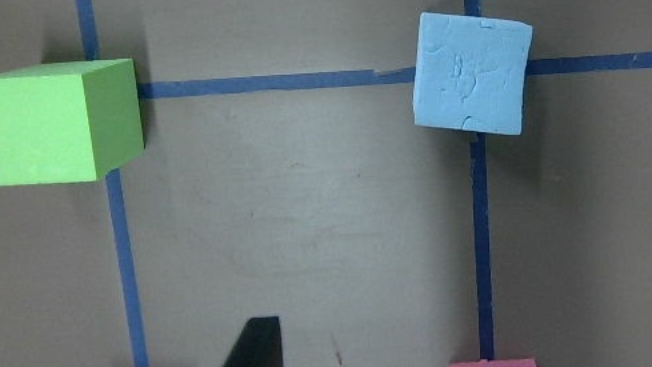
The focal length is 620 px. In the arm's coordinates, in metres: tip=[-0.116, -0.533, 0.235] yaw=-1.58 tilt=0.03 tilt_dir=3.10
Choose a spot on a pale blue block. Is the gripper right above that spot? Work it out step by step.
Pale blue block: at (472, 59)
Where the gripper would land: (440, 138)
Gap right in the image ≈ 0.016 m
Gap up in the image ≈ 0.055 m
Image right, in the arm's axes = (cos(yaw), sin(yaw)) = (cos(-1.58), sin(-1.58)) = (-0.009, -1.000)
Image up, in the arm's axes = (-sin(yaw), cos(yaw)) = (1.000, -0.009)
Move = gap right × image right + gap up × image up = 0.016 × (-0.009, -1.000) + 0.055 × (1.000, -0.009) = (0.055, -0.016) m
Goal = tip + move = (-0.116, -0.533) + (0.055, -0.016) = (-0.061, -0.549) m
Length of the move = √(0.055² + (-0.016)²) = 0.057 m
Lined up (within 0.02 m)? 0.057 ≥ 0.02, so no
